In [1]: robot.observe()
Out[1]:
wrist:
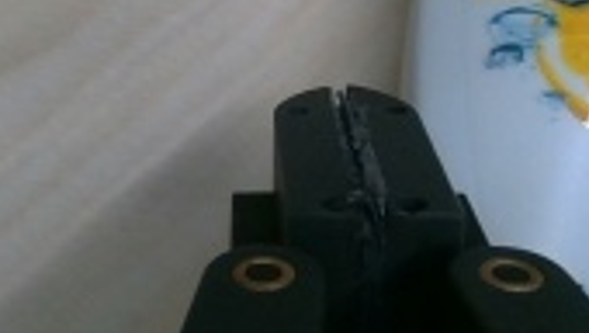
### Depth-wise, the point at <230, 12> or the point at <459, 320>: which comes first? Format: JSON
{"result": "point at <459, 320>"}

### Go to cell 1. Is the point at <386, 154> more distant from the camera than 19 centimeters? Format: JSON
{"result": false}

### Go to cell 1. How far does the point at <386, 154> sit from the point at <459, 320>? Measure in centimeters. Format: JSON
{"result_cm": 2.3}

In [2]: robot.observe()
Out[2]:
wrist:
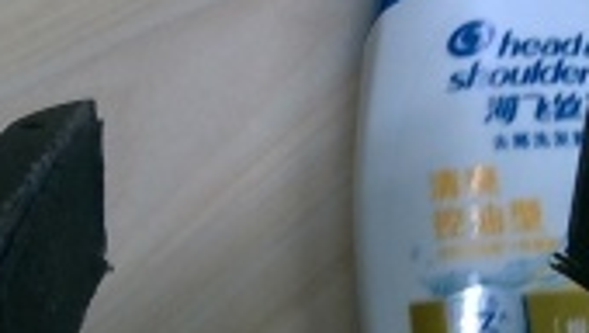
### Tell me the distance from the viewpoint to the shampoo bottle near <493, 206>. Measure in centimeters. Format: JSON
{"result_cm": 14.4}

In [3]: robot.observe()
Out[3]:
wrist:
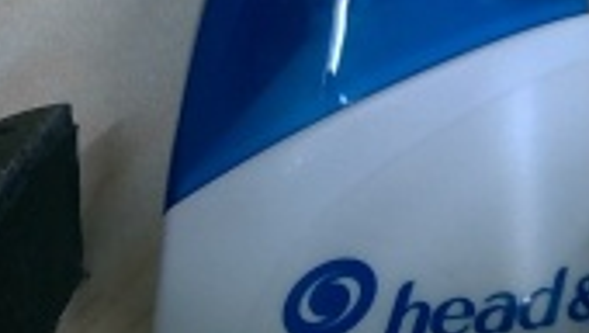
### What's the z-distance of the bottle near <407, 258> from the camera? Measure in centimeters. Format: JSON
{"result_cm": 7.6}

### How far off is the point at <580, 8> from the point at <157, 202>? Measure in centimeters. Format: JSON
{"result_cm": 6.2}

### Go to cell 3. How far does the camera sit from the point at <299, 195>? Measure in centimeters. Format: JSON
{"result_cm": 7.7}

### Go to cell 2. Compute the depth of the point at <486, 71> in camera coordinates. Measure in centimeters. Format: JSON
{"result_cm": 15.2}

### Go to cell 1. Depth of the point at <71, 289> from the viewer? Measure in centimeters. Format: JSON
{"result_cm": 11.5}

